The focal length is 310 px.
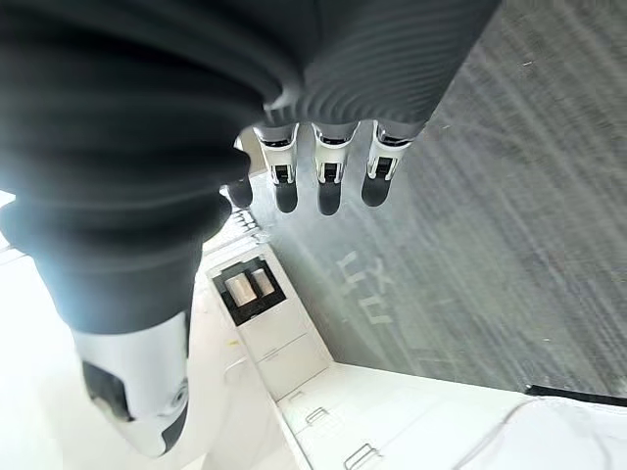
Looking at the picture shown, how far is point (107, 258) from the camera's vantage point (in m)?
0.055

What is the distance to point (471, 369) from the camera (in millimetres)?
1189

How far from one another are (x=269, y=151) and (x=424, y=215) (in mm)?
1022

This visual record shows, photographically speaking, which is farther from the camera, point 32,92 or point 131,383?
point 131,383

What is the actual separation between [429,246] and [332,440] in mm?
950

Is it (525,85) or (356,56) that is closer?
(356,56)

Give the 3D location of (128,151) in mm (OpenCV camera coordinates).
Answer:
(-29, -17, 52)

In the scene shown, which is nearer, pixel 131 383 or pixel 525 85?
pixel 131 383

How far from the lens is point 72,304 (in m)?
0.057

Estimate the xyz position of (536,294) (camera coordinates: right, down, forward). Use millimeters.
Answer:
(647, 114, 842)

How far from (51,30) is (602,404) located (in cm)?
114.3

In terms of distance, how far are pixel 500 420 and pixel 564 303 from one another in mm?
421

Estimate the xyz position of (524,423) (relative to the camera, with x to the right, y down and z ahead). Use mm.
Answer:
(617, 468, 842)

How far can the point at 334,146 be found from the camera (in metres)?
0.148

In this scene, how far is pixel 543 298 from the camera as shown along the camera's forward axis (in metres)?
0.829

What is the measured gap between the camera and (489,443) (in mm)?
846

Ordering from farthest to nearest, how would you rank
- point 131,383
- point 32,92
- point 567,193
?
point 567,193, point 131,383, point 32,92

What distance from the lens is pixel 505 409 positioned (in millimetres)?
993

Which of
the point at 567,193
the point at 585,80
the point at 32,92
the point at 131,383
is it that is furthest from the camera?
the point at 567,193

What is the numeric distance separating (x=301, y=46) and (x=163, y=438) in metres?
0.101

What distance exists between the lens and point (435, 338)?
4.262 ft

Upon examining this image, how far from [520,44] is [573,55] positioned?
0.356ft

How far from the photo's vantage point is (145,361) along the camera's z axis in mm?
66
